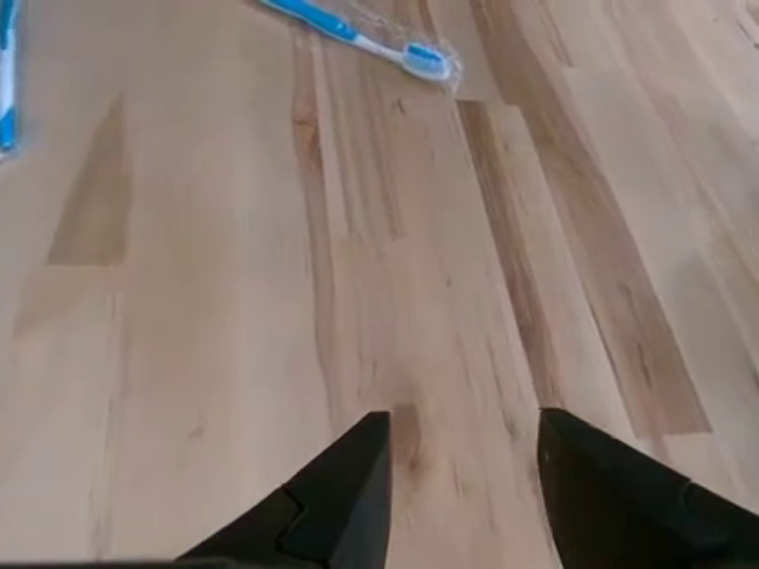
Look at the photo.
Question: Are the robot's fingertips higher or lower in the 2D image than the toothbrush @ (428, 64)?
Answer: lower

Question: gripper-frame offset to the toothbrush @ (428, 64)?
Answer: left: 5 mm, up: 83 mm and forward: 325 mm

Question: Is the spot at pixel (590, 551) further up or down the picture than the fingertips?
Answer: down

